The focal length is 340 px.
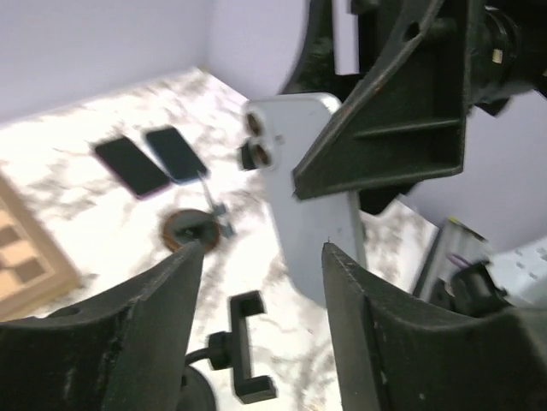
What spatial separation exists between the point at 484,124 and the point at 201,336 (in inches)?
24.84

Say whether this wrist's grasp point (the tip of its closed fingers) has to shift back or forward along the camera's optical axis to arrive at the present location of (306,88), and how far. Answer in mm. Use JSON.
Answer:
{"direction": "forward", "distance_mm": 64}

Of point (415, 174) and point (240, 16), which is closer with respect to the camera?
point (415, 174)

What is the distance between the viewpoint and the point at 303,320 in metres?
0.49

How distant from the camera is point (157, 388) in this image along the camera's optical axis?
3.65 inches

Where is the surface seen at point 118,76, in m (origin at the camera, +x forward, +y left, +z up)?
(0.705, 0.334, 0.282)

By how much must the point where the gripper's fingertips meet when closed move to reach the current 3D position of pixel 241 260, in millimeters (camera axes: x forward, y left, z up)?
(379, 48, -62)

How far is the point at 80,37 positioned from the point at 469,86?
67.0 cm

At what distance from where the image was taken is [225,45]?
864 millimetres

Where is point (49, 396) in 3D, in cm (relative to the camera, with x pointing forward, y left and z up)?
(5.4, 3.7, -3.0)

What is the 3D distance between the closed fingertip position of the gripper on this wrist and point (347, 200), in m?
0.05

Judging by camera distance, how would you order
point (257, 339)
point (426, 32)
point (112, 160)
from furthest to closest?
point (112, 160) → point (257, 339) → point (426, 32)

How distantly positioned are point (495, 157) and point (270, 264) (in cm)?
49.8

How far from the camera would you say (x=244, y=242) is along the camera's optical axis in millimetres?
553

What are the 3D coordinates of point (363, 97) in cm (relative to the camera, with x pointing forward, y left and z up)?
(13.8, -3.6, 4.6)

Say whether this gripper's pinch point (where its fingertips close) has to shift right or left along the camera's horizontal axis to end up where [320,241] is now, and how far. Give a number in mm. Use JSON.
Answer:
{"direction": "right", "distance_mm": 33}

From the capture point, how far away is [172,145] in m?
0.65

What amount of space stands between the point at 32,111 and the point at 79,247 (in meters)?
0.31

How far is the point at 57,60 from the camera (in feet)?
1.90

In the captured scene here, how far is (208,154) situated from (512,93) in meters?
0.54

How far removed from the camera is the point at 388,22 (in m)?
0.18

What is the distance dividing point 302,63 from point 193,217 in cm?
36.5

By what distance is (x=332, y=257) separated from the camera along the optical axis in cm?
12.3

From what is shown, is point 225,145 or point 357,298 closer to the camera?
point 357,298

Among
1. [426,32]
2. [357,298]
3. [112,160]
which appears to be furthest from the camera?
[112,160]

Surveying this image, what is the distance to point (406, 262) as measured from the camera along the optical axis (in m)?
0.64

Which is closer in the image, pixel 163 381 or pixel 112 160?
pixel 163 381
